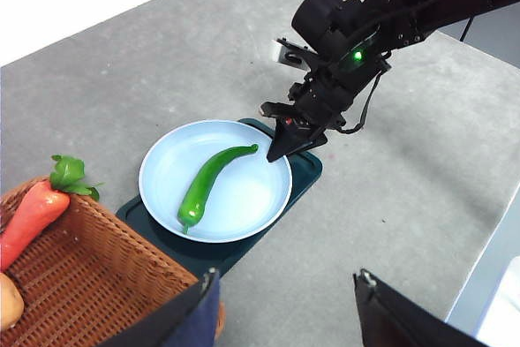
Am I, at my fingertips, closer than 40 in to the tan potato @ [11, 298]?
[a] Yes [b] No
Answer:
a
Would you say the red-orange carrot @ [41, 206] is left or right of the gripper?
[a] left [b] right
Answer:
a
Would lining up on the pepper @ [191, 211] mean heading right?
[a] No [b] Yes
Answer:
a
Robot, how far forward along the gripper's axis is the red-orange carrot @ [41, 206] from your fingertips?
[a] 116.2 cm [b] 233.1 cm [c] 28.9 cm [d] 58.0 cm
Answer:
c
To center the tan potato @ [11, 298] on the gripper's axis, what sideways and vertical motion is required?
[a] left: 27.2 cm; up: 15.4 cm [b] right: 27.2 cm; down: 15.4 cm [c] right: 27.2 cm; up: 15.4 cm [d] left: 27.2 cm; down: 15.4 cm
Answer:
d
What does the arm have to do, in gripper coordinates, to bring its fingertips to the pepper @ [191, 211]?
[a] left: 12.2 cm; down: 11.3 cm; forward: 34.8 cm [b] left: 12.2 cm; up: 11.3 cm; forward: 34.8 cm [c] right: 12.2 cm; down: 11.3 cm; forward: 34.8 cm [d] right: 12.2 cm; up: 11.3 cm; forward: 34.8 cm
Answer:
a
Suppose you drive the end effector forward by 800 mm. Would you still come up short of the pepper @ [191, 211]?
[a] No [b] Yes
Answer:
a
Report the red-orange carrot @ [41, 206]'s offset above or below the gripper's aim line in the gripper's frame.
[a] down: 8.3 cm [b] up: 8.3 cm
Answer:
a
